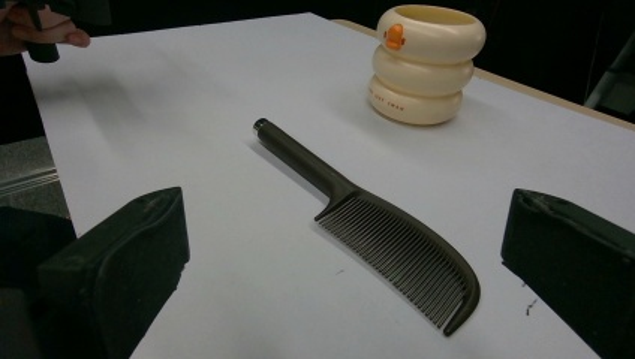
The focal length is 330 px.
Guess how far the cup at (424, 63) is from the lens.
roughly 298 mm
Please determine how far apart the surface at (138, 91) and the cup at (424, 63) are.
roughly 308 mm
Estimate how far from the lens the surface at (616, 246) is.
roughly 61 mm
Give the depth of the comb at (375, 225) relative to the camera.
roughly 217 mm
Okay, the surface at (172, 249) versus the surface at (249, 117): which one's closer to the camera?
the surface at (172, 249)
